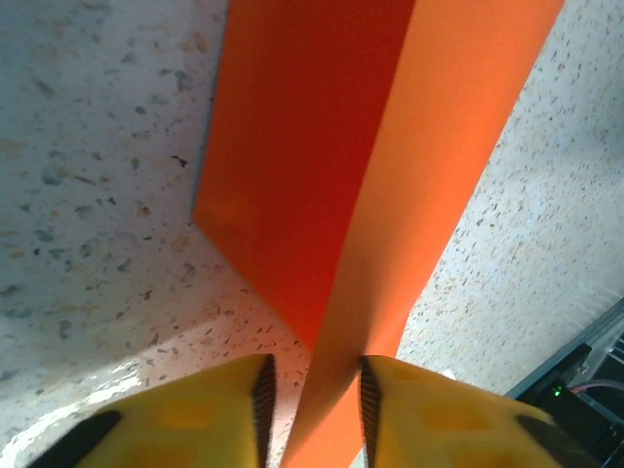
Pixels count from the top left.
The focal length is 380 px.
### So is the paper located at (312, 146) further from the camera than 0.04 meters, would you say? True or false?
True.

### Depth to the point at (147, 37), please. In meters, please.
0.063 meters or so.

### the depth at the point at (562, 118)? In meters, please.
Approximately 0.157 meters.

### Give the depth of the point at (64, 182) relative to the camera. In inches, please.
2.6 inches, roughly.

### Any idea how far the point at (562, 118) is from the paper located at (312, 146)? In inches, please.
5.7 inches

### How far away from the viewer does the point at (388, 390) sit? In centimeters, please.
Approximately 7.0 centimeters.

